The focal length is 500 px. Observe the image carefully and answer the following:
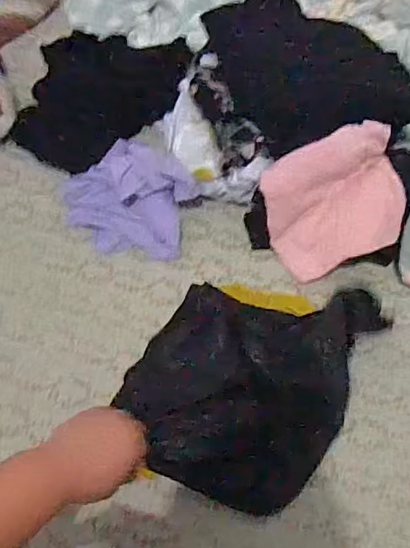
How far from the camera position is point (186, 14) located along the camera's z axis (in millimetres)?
948

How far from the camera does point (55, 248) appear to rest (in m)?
0.76

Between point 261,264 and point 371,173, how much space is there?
20.5cm

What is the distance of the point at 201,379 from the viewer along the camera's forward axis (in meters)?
0.65

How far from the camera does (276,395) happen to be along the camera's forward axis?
2.058 ft

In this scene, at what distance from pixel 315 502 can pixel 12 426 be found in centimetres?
37.7

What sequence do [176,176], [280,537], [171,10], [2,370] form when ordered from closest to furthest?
[280,537] < [2,370] < [176,176] < [171,10]

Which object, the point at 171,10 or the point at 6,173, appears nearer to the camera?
the point at 6,173

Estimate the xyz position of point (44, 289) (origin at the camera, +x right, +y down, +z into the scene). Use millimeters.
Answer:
(-226, 22, 724)

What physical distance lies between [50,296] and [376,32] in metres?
0.70

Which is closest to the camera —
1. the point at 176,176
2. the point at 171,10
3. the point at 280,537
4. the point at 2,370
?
the point at 280,537

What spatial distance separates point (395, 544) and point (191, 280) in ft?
1.36

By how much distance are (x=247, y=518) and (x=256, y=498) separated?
0.079ft

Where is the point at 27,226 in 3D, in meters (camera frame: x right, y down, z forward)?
(-0.269, -0.072, 0.780)

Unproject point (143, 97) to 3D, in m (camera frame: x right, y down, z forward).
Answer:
(-0.099, -0.286, 0.827)

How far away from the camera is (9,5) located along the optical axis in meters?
0.93

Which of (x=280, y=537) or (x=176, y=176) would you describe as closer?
(x=280, y=537)

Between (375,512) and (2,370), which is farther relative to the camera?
(2,370)

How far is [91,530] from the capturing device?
1.889 feet

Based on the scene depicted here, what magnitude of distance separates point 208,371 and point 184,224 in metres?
0.23

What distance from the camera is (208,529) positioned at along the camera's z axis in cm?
57.9

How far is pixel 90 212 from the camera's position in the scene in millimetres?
772

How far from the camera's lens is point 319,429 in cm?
61.0
